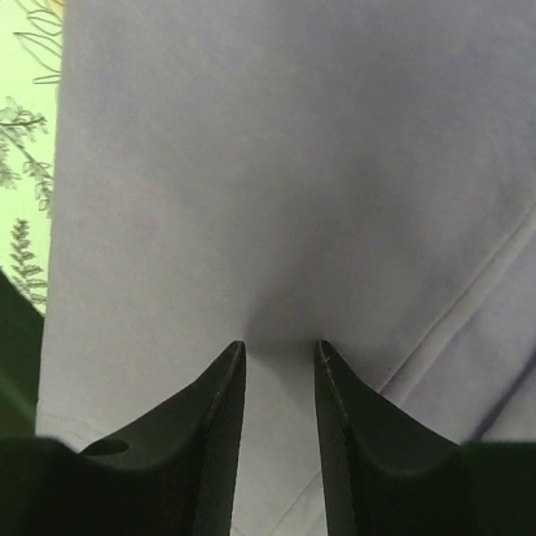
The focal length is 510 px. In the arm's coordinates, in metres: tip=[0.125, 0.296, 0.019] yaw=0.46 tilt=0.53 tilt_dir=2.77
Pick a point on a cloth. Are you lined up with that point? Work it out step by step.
Cloth: at (403, 167)
Spot straight below the gripper: (284, 344)
Gap right in the image ≈ 0.030 m
Gap up in the image ≈ 0.056 m
Image right, in the arm's axes = (cos(yaw), sin(yaw)) = (cos(0.46), sin(0.46)) = (0.896, 0.444)
Image up, in the arm's axes = (-sin(yaw), cos(yaw)) = (-0.444, 0.896)
Move = gap right * image right + gap up * image up = 0.030 * (0.896, 0.444) + 0.056 * (-0.444, 0.896) = (0.002, 0.063) m
Target = tip + move = (0.125, 0.296) + (0.002, 0.063) = (0.127, 0.359) m
Length of the move = sqrt(0.002^2 + 0.063^2) = 0.063 m
Lined up (within 0.02 m)? 0.063 >= 0.02, so no
